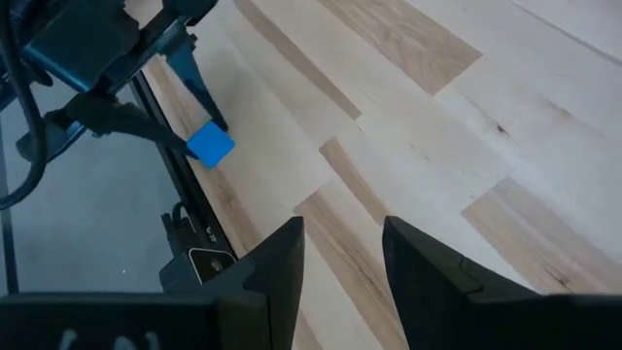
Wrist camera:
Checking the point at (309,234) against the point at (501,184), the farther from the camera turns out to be the point at (309,234).
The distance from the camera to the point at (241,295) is 0.055 meters.
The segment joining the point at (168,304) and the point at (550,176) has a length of 0.219 meters.
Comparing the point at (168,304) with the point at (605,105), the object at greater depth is the point at (605,105).
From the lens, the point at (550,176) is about 0.186 meters away.
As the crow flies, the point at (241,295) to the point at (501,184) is 0.191 meters.
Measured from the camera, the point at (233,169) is 0.275 meters away.
